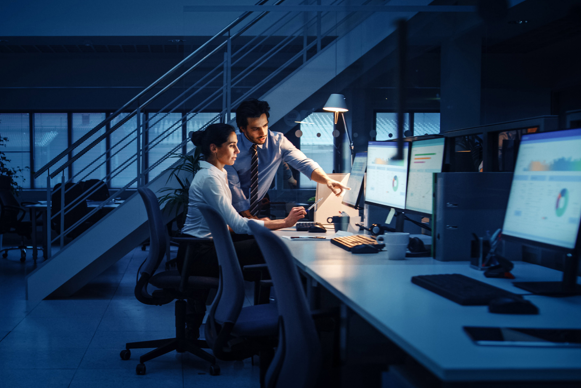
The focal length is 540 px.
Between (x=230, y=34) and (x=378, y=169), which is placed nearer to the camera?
(x=378, y=169)

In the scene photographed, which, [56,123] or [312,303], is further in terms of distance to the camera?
[56,123]

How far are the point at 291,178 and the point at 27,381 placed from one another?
3.28m

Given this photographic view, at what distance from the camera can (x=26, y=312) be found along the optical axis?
4.23 metres

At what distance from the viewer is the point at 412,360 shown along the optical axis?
4.42ft

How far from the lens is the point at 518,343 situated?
1082 mm

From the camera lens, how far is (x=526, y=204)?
1.74 meters

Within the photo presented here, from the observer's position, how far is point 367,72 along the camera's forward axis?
532cm

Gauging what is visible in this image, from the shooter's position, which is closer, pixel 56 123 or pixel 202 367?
pixel 202 367

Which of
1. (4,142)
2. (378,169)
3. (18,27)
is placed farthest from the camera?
(4,142)

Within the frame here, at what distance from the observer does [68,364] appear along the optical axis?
119 inches

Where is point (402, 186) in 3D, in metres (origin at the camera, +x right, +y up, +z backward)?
(0.54, 0.03, -2.66)

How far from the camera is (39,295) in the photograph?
4.69m

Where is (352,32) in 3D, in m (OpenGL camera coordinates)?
(0.58, 1.51, -5.19)

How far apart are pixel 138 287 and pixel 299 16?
3.31 meters

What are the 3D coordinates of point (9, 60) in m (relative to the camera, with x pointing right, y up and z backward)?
(-4.77, 2.26, -9.07)

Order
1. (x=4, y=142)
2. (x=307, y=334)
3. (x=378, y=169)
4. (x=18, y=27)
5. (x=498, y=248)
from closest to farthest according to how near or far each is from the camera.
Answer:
(x=307, y=334) < (x=498, y=248) < (x=378, y=169) < (x=18, y=27) < (x=4, y=142)

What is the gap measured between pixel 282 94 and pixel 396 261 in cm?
332

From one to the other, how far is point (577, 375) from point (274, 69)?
4.74m

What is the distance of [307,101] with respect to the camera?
17.2 feet

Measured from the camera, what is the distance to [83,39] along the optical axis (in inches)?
308

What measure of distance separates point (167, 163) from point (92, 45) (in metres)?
2.13

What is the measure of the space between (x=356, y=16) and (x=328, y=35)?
12.0 inches
